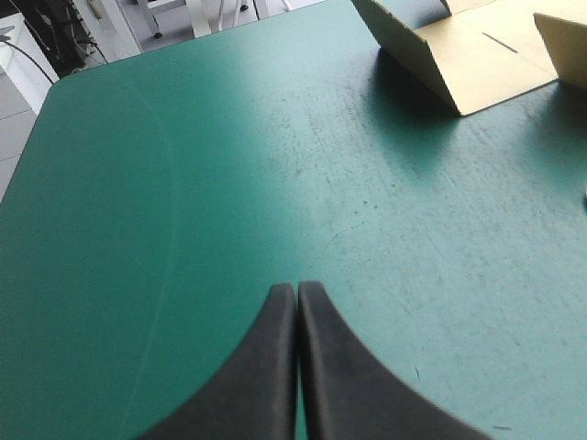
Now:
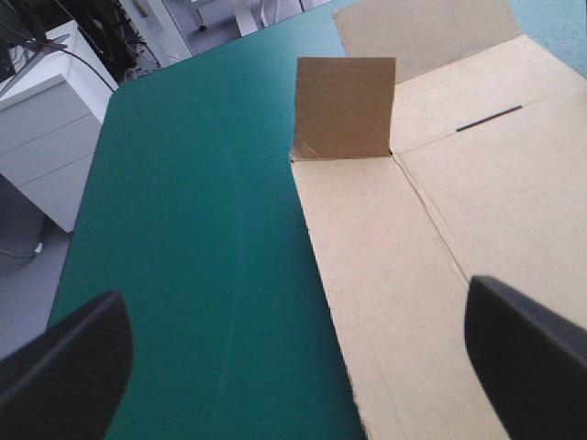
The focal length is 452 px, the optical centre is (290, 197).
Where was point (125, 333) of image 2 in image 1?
on the gripper
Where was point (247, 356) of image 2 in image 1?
[173, 344]
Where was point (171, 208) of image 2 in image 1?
[107, 198]
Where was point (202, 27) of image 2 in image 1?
[157, 33]
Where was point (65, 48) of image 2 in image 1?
[8, 40]
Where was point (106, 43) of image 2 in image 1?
[54, 40]
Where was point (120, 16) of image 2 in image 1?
[72, 14]
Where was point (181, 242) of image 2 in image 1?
[113, 232]
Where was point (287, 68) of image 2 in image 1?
[237, 70]
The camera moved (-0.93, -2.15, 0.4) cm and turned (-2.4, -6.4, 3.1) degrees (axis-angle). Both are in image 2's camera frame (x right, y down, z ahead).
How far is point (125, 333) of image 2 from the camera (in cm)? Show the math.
Same point in image 1: it moves with the camera, so can't triangulate
Estimated depth ≈ 11.7 cm
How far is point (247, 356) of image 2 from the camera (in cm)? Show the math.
Same point in image 1: (173, 344)
Lens distortion: small
With the camera's turn undone = (173, 344) rotated by (2.4, 6.4, -3.1) degrees = (234, 325)
Shift in y = 325 - 356 = -31 px
Pixels from centre = 325 - 197 = 128 px
Depth = (focal length * move down - pixels from centre * move ahead) / shift = (452 * (-2.15) - 128 * 0.4) / (-31) = (-971.8 - 51.2) / (-31) = -1023 / (-31) = 33.0 cm
